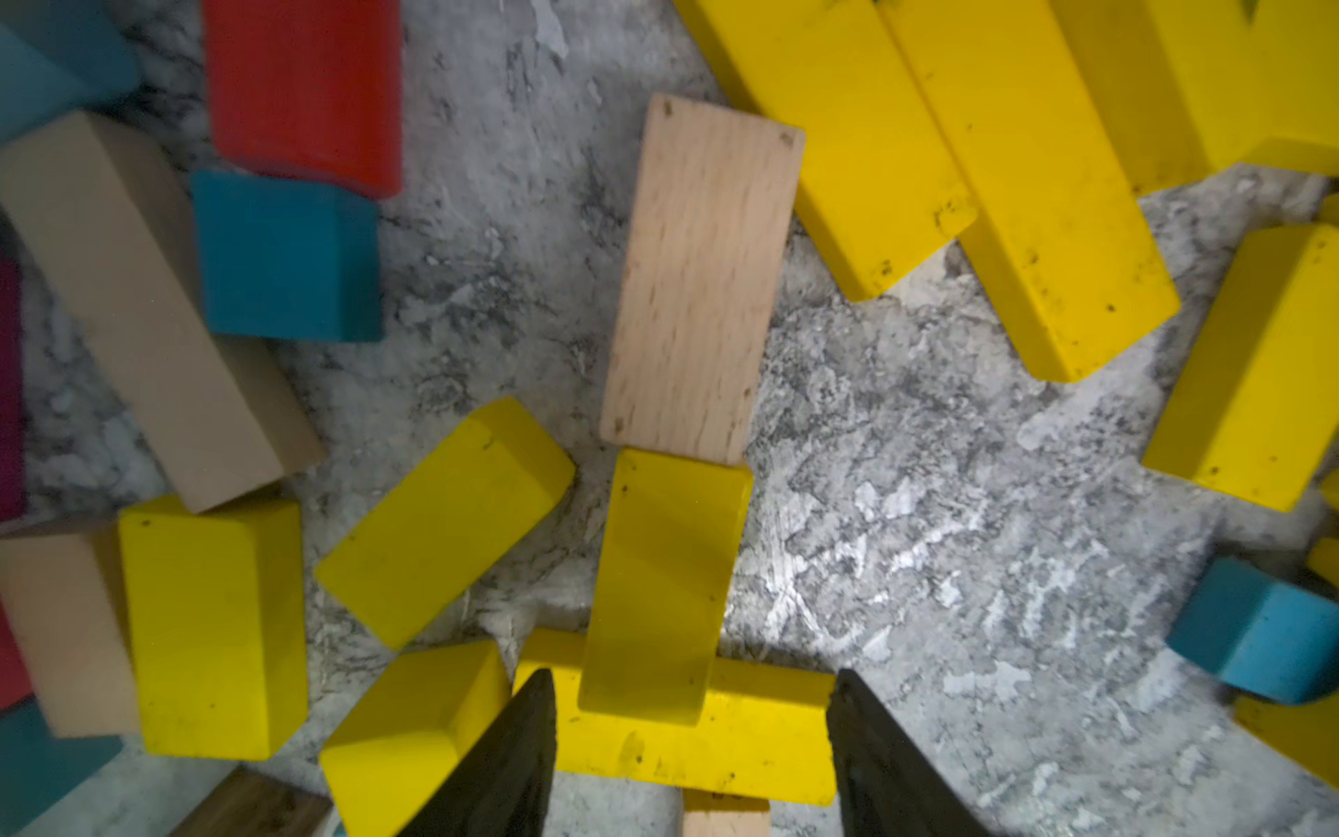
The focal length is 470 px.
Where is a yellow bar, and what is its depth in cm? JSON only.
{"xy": [1062, 251], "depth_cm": 10.1}
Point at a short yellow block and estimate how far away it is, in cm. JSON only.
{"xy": [485, 486], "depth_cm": 9.7}
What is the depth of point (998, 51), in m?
0.092
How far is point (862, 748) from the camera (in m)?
0.076
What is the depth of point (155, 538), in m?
0.105
